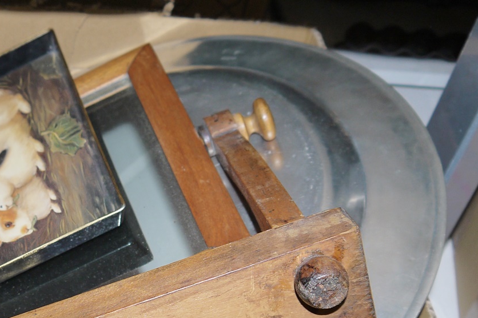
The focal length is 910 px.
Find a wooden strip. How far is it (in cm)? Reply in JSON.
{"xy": [185, 152], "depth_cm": 69.1}
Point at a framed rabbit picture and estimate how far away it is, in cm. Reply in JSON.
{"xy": [0, 173], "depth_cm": 71.3}
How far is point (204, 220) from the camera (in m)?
0.648
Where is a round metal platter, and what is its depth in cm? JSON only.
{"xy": [325, 170], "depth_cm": 71.1}
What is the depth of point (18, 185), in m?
0.701
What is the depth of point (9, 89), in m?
0.769
